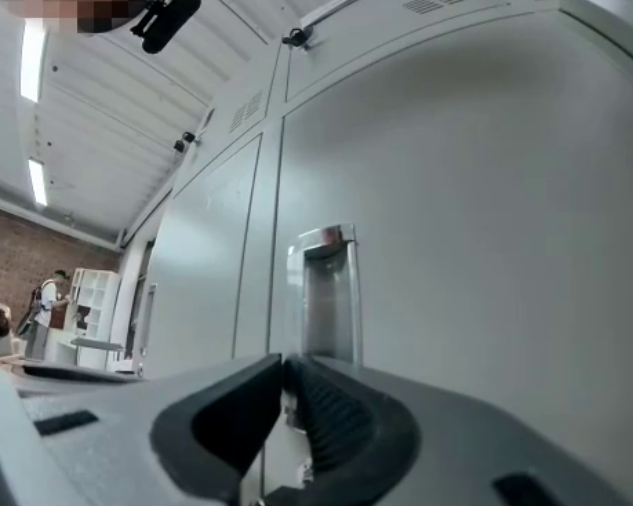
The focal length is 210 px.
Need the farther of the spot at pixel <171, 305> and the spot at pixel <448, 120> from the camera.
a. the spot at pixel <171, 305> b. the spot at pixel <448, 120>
a.

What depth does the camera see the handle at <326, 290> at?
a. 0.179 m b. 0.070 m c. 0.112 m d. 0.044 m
c.

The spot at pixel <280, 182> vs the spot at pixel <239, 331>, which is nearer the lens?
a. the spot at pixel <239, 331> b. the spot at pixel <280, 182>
a.

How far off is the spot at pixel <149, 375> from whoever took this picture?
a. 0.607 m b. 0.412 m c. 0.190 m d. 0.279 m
c.

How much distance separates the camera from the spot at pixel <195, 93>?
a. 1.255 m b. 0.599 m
a.

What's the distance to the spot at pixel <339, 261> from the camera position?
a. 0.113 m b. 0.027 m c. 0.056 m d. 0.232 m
a.

